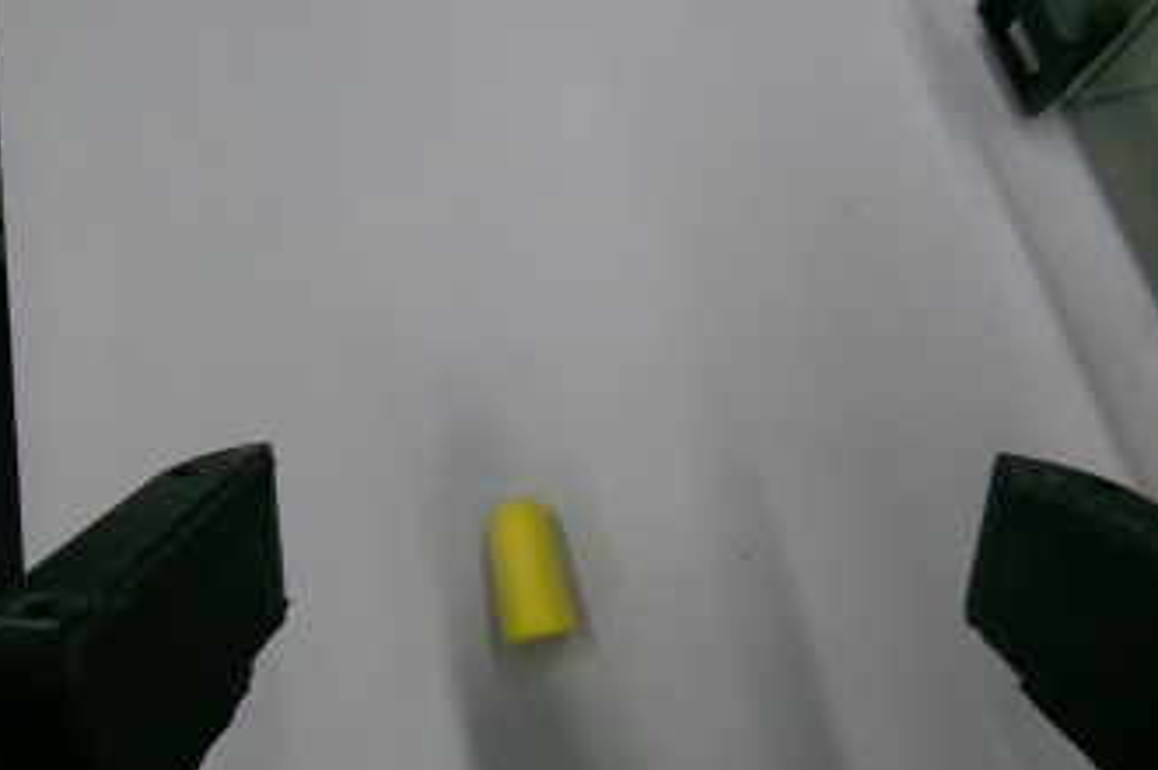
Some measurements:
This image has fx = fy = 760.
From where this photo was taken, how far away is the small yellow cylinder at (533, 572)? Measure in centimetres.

Depth: 12.6cm.

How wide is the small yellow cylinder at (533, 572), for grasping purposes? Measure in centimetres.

1.1cm or so.

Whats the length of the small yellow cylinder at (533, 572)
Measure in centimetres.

Roughly 2.4cm.

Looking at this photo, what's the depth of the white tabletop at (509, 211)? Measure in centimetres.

It's roughly 15.7cm from the lens.

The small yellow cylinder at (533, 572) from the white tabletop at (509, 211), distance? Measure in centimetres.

That's roughly 7.5cm.

